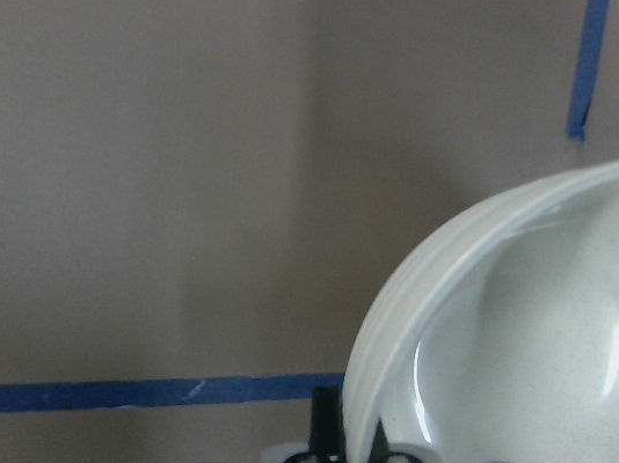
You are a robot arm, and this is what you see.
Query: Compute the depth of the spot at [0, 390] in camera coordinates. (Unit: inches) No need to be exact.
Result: Approximately 7 inches.
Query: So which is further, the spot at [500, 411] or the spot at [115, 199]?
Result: The farther one is the spot at [500, 411].
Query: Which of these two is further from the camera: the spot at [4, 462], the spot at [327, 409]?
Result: Looks like the spot at [4, 462].
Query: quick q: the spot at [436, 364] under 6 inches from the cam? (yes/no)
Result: No.
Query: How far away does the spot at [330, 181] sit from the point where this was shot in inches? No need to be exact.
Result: 7 inches, roughly.
